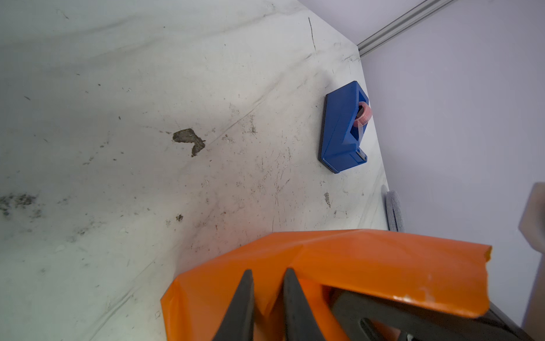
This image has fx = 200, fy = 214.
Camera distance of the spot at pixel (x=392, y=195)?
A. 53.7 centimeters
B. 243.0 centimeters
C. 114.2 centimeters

A

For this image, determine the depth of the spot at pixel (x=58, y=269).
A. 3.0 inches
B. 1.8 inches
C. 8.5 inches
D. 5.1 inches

D

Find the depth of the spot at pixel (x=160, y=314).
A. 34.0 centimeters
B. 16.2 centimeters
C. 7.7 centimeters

B

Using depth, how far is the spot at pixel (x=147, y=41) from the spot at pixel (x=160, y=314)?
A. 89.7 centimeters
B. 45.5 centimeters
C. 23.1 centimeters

C

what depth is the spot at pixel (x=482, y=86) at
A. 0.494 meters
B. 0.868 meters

A

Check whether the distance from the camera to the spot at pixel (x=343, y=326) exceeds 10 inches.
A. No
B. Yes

A

